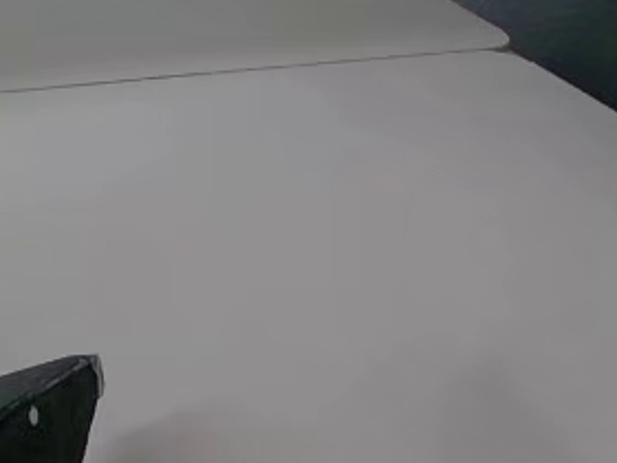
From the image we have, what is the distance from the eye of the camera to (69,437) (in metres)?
0.090

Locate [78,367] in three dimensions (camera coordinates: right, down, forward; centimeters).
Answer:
(-2.6, 1.5, 9.5)

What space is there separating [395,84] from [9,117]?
118mm

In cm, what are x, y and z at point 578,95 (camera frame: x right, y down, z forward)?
(9.0, -4.5, 28.8)

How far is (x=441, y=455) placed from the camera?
0.426 ft

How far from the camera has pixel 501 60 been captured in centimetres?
30.9

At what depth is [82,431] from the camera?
0.307ft

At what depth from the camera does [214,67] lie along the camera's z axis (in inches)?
10.51

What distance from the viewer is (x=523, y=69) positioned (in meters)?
0.306

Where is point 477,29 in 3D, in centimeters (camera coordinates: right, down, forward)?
(6.6, -7.8, 33.9)

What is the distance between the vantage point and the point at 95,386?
0.317 feet

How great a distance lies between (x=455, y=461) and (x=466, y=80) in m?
0.181

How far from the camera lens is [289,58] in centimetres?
28.3

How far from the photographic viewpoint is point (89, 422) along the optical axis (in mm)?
95
